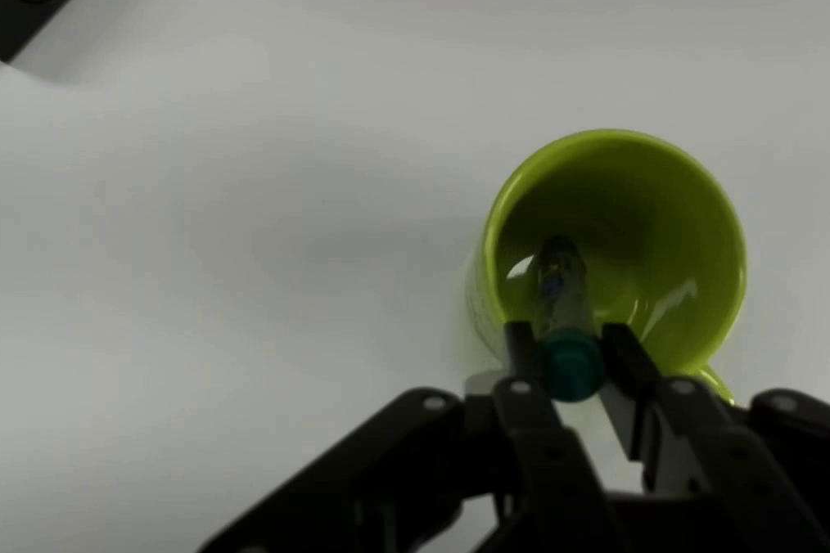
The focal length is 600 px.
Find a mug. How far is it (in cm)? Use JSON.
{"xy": [610, 189], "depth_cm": 23.8}
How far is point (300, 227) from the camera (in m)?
0.282
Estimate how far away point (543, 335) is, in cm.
16.8
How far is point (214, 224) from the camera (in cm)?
28.0
